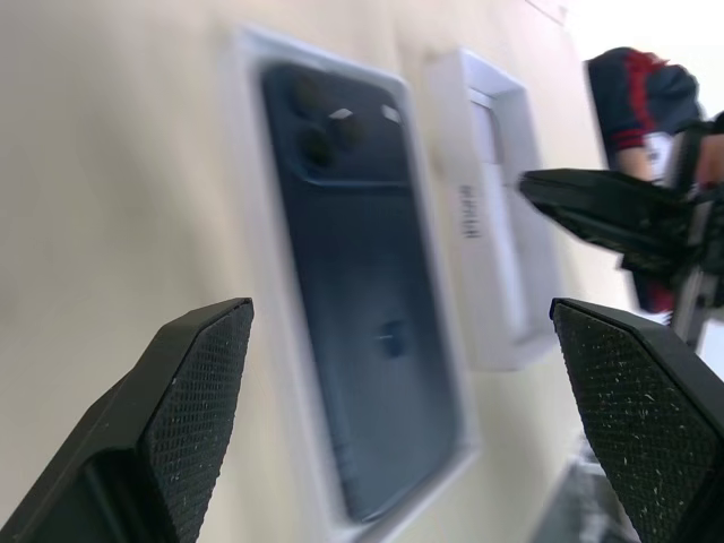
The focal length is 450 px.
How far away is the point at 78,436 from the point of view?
0.059 meters

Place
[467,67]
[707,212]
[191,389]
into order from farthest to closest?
[467,67] → [707,212] → [191,389]

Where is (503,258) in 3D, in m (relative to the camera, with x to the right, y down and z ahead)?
(0.097, -0.010, 0.305)

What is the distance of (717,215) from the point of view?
0.582 feet

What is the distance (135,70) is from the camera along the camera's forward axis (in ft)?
0.440

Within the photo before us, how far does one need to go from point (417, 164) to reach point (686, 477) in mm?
179

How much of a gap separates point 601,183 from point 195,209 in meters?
0.167

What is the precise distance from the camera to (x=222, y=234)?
145 millimetres

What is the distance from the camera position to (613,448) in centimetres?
7.8

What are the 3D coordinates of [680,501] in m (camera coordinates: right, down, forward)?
(0.044, 0.032, 0.061)

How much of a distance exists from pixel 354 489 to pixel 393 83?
0.177m

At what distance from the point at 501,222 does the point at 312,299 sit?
0.204m

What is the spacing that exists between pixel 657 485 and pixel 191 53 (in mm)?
167

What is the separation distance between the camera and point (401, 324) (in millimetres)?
176

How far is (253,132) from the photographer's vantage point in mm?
148

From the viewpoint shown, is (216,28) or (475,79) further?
(475,79)

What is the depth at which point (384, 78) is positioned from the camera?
20.6cm

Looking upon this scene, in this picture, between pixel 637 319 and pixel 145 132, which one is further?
pixel 145 132

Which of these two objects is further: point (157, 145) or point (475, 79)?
point (475, 79)

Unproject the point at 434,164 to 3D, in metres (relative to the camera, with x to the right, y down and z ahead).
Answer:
(0.041, -0.062, 0.254)

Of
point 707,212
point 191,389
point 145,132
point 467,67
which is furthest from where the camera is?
point 467,67

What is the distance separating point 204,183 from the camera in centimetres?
14.4

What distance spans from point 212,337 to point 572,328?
0.072 m
